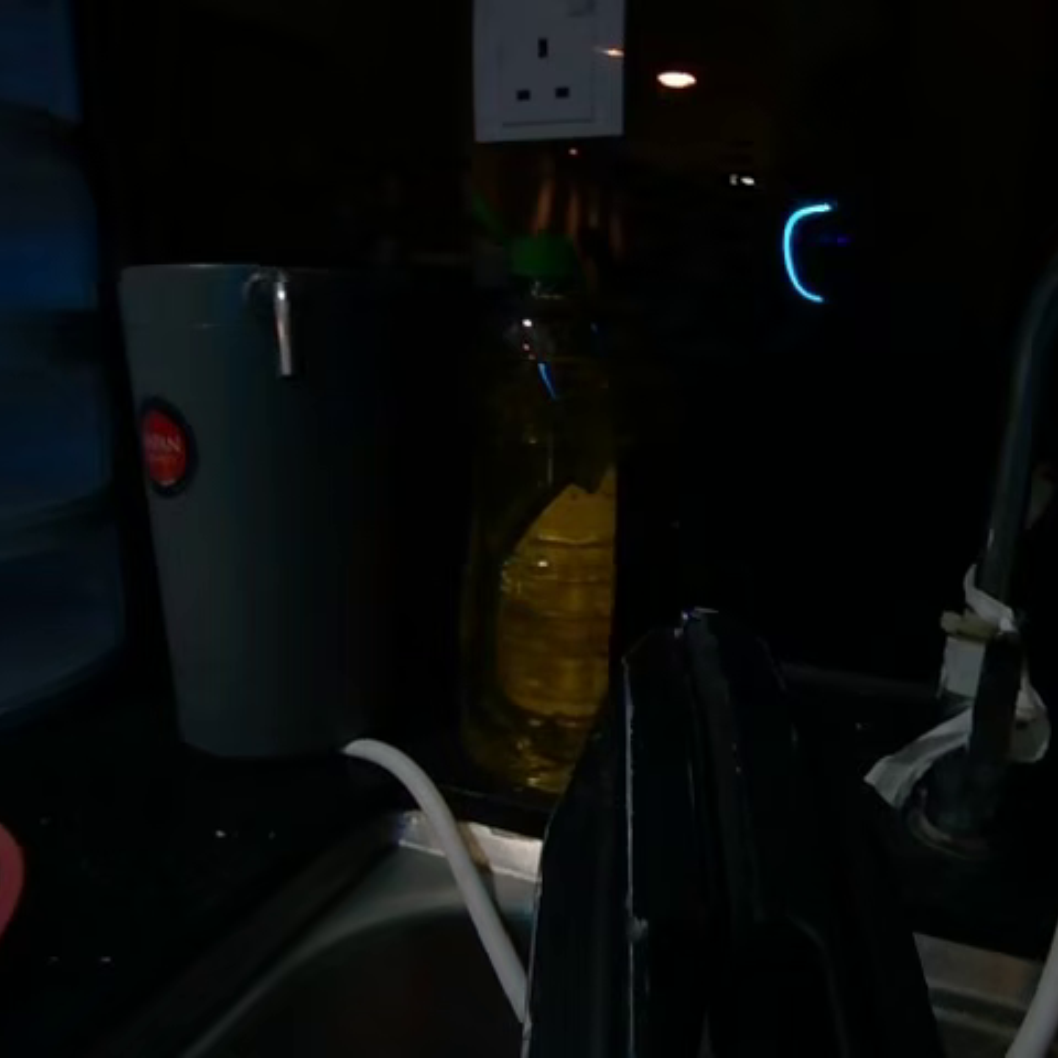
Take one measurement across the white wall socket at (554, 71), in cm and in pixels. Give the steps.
Physical size: about 7.6 cm
Edge pixels: (474, 71), (620, 71)
Size in pixels = 620 - 474 = 146 px
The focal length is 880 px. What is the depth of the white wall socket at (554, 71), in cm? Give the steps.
Distance from the camera = focal length * physical size / size in pixels = 880 * 7.6 / 146 = 45.8 cm
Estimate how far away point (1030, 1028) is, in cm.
32.3
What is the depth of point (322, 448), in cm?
40.9
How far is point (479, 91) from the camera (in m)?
0.44
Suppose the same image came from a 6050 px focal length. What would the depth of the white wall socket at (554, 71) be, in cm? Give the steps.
Distance from the camera = focal length * physical size / size in pixels = 6050 * 7.6 / 146 = 314.9 cm
